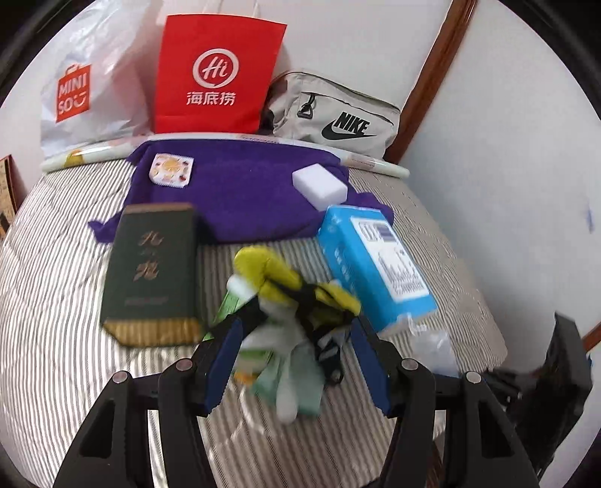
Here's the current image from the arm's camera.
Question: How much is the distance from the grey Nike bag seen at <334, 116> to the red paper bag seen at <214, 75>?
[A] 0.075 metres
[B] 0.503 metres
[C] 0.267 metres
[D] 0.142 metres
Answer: C

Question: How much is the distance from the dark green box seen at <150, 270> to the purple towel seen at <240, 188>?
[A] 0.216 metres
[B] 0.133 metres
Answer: A

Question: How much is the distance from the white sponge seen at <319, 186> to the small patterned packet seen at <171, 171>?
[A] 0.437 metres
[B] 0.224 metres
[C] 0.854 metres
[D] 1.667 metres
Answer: B

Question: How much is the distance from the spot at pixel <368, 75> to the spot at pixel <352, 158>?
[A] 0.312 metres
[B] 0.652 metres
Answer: A

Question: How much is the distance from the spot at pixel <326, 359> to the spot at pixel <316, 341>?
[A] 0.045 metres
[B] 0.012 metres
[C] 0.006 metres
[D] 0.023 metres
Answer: D

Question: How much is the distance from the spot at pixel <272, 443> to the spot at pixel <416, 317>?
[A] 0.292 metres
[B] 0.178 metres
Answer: B

